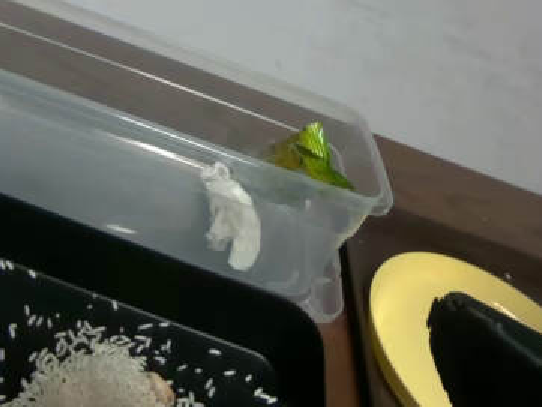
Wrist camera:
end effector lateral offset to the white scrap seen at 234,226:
17 millimetres right
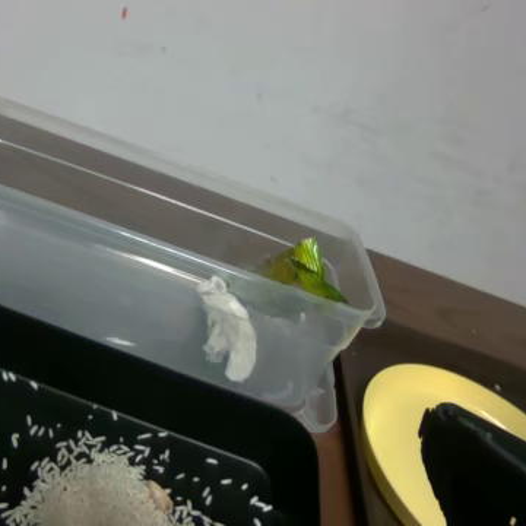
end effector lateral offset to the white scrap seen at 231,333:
17 millimetres right
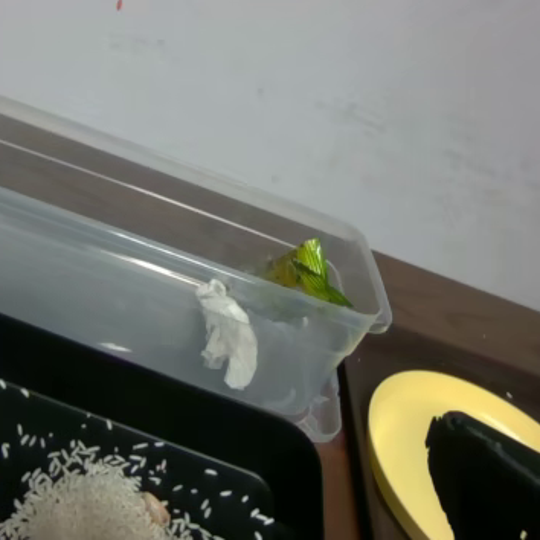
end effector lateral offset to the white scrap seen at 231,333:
17 millimetres right
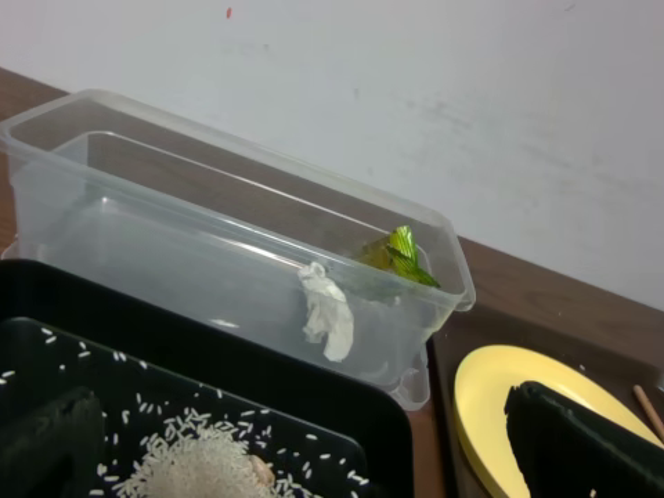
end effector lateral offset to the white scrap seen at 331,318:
19 millimetres right
